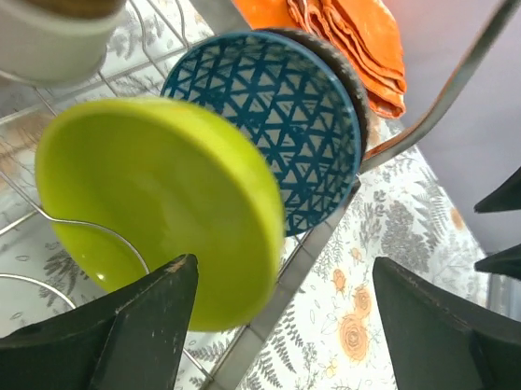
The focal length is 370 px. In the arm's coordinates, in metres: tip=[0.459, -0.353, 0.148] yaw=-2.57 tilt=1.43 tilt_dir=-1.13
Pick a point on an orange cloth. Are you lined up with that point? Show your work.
Orange cloth: at (354, 20)
Spot straight below the gripper: (249, 278)
Gap right in the image ≈ 0.127 m
Gap up in the image ≈ 0.332 m
Image right, in the arm's axes = (cos(yaw), sin(yaw)) = (cos(-2.57), sin(-2.57)) = (-0.841, -0.541)
Image up, in the arm's axes = (-sin(yaw), cos(yaw)) = (0.541, -0.841)
Move = gap right · image right + gap up · image up = 0.127 · (-0.841, -0.541) + 0.332 · (0.541, -0.841) = (0.073, -0.348) m
New position = tip + move = (0.459, -0.353) + (0.073, -0.348) = (0.532, -0.701) m
Length of the move = √(0.073² + (-0.348)²) = 0.356 m
Lined up (within 0.02 m)? 0.356 ≥ 0.02, so no
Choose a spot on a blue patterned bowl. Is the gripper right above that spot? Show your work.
Blue patterned bowl: at (260, 80)
Spot straight below the gripper: (249, 278)
Gap right in the image ≈ -0.006 m (measured in the arm's xy plane; from this camera angle, the point appears right of the landing spot)
Gap up in the image ≈ 0.117 m
Image right, in the arm's axes = (cos(yaw), sin(yaw)) = (cos(-2.57), sin(-2.57)) = (-0.841, -0.541)
Image up, in the arm's axes = (-sin(yaw), cos(yaw)) = (0.541, -0.841)
Move = gap right · image right + gap up · image up = -0.006 · (-0.841, -0.541) + 0.117 · (0.541, -0.841) = (0.068, -0.095) m
New position = tip + move = (0.459, -0.353) + (0.068, -0.095) = (0.527, -0.448) m
Length of the move = √(0.068² + (-0.095)²) = 0.117 m
Lined up (within 0.02 m)? 0.117 ≥ 0.02, so no
